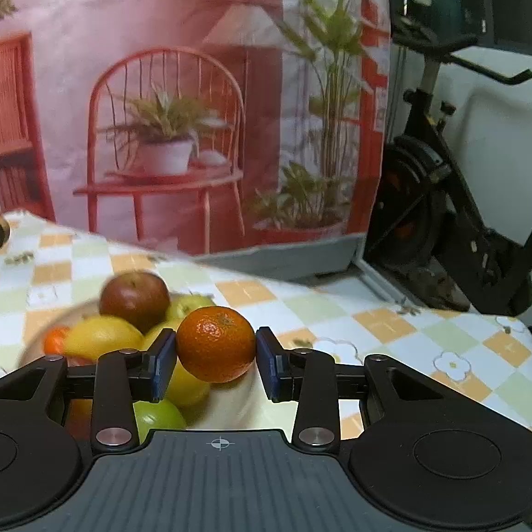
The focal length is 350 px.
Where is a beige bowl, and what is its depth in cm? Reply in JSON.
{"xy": [227, 404], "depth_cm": 24.0}
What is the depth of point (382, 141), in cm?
101.7
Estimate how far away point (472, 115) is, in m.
0.955
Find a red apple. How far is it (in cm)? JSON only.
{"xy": [135, 295], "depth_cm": 28.2}
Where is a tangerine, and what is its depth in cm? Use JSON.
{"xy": [215, 341], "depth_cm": 12.8}
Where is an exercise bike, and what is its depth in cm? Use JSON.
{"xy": [425, 214], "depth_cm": 99.6}
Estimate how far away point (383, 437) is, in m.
0.053
